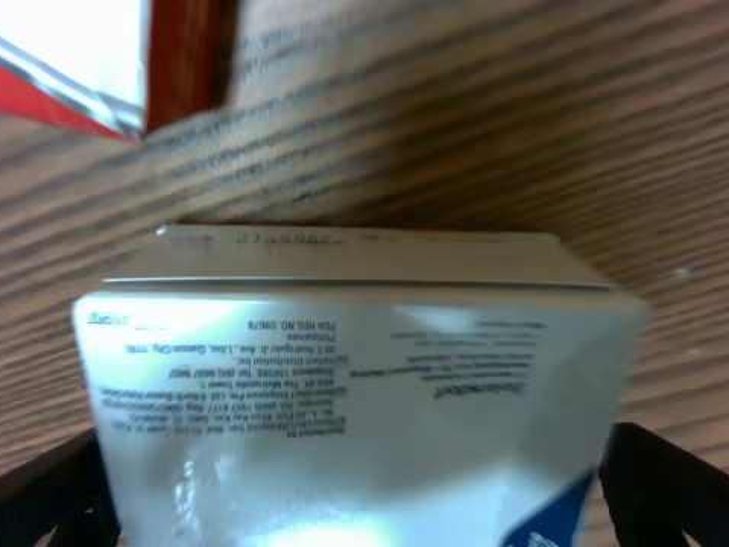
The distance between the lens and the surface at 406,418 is 74 mm.
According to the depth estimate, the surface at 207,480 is 75 mm from the camera.
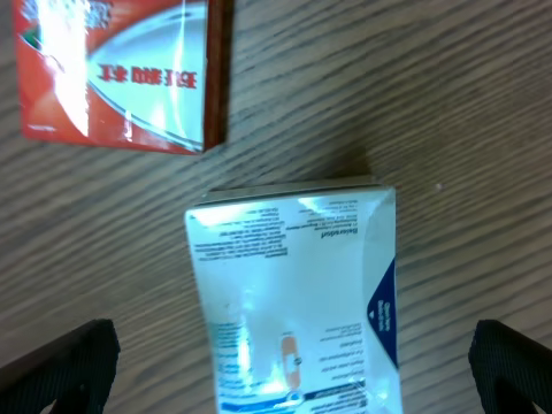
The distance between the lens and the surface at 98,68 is 138 mm.
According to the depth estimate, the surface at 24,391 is 67 mm from the camera.
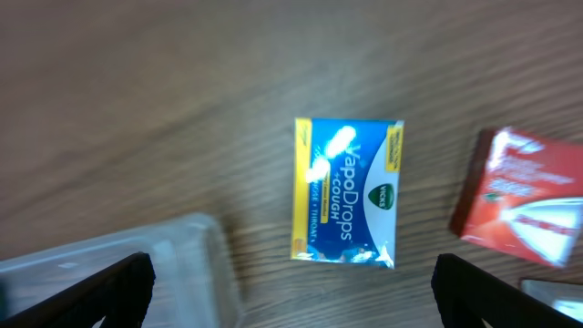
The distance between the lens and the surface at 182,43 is 270 mm.
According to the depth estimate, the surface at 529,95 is 228 mm from the camera.
